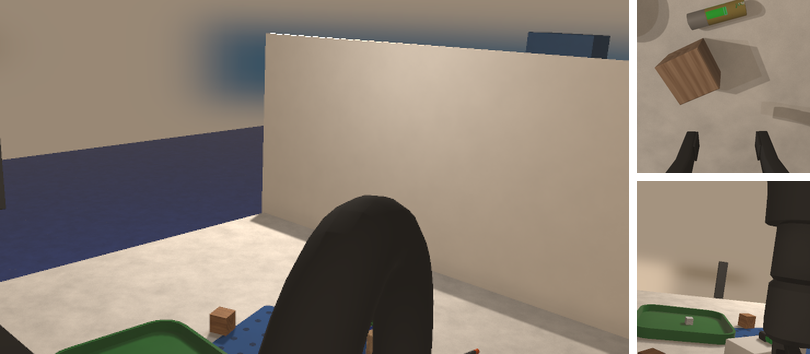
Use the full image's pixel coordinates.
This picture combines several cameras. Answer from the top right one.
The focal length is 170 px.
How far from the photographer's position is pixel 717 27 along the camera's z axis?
0.160 m

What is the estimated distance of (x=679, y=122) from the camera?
21.0cm

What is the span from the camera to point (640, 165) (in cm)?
24.4

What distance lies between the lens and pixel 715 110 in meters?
0.202

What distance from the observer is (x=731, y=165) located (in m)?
0.243

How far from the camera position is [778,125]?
211 millimetres

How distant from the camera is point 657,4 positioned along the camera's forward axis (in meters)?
0.152

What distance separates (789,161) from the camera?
23.9 centimetres

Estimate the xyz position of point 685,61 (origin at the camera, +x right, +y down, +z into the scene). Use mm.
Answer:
(-29, -20, 135)

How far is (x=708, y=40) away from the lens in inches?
6.53
